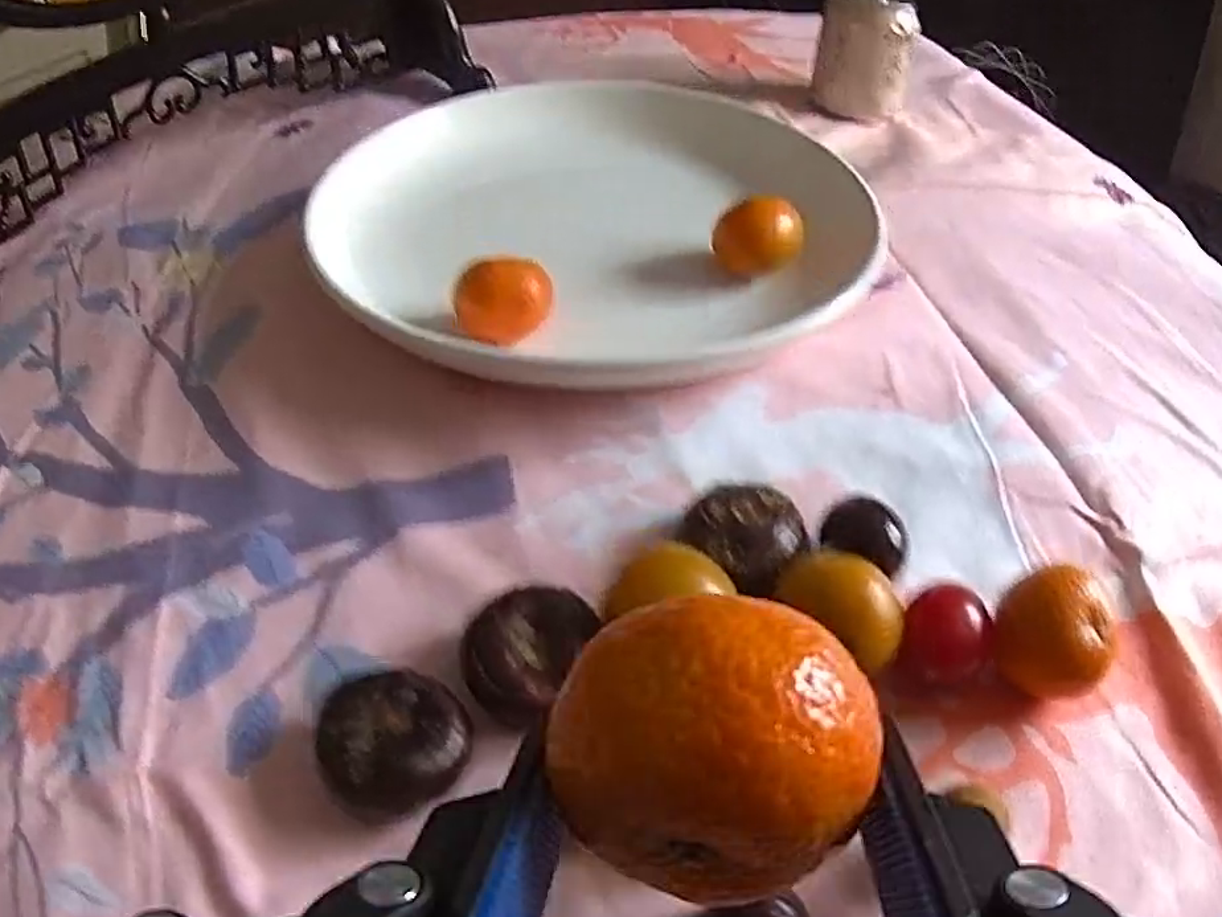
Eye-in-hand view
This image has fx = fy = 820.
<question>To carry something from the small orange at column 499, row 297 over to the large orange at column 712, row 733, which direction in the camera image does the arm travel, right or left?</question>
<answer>Right</answer>
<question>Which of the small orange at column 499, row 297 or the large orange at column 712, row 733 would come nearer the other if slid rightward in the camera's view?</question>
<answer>The small orange</answer>
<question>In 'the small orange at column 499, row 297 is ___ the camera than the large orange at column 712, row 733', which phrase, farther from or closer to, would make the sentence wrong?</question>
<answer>Closer to</answer>
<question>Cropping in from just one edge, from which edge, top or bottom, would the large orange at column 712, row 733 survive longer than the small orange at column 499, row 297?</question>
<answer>Top</answer>
